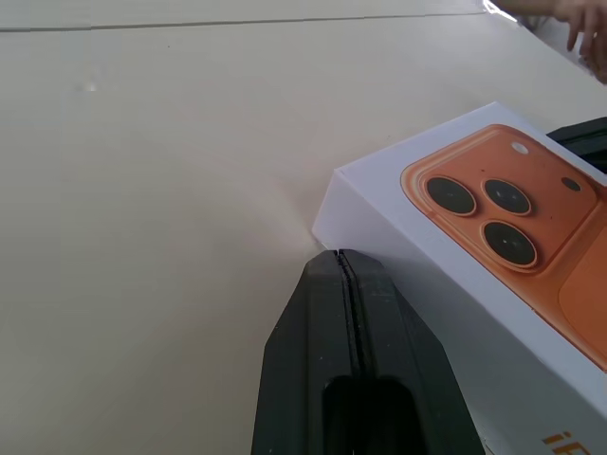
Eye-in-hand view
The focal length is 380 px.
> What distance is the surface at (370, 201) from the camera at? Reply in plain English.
The scene depth at the surface at (370, 201) is 94 millimeters.
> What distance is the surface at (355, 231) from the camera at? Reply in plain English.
The scene depth at the surface at (355, 231) is 102 millimeters.
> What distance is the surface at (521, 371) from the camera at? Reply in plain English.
The scene depth at the surface at (521, 371) is 79 millimeters.
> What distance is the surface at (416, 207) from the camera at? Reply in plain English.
The scene depth at the surface at (416, 207) is 97 millimeters.
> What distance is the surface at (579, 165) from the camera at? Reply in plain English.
The scene depth at the surface at (579, 165) is 141 millimeters.
